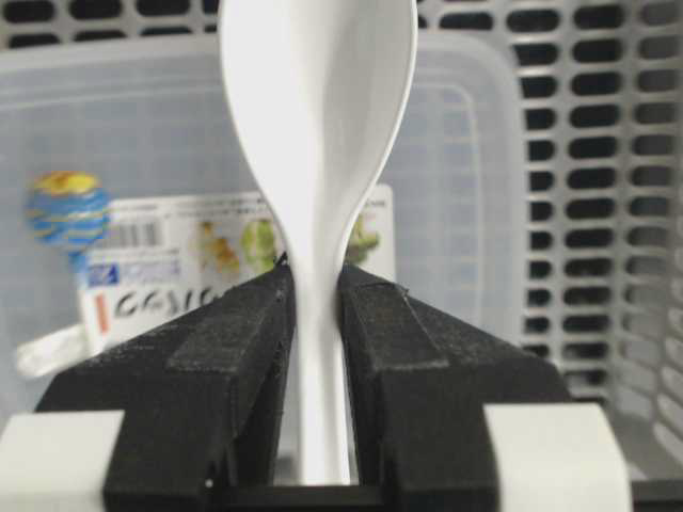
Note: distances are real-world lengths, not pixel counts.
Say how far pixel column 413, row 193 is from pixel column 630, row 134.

13.8 cm

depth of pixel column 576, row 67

31.3 cm

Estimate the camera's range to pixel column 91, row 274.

24.7 cm

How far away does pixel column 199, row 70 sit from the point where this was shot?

23.3 cm

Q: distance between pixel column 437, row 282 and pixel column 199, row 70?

11.4 cm

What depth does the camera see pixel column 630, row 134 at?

31.9 cm

